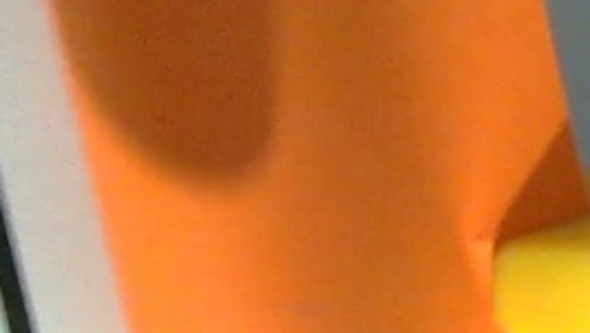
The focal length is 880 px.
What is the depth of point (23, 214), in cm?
12.8
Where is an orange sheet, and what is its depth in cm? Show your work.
Location: (344, 1)
Endpoints: (102, 211), (563, 121)
Span in pixels = √((563 − 102)² + (211 − 121)²) = 470 px
Actual span ≈ 7.9 cm
Depth = focal length × actual span ÷ span in pixels = 880 × 7.9 ÷ 470 = 14.8 cm
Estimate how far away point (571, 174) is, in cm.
15.7
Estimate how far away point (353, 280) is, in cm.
14.6
